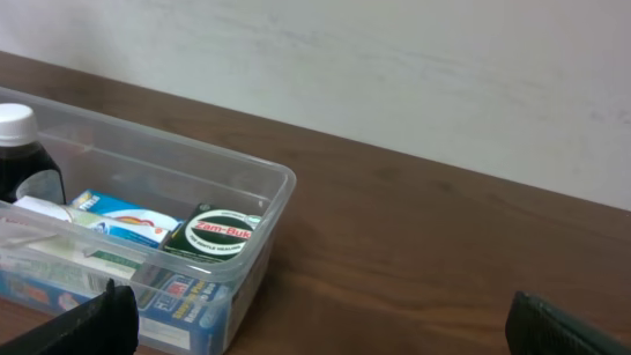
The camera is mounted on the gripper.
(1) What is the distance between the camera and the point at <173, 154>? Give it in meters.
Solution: 0.334 m
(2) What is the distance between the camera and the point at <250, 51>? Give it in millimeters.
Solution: 590 mm
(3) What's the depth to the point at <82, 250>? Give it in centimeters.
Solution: 24.4 cm
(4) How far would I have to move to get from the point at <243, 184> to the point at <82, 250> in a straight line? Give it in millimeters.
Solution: 128 mm
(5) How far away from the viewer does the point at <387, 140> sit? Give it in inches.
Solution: 24.2 in
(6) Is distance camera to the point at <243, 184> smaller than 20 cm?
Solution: nope
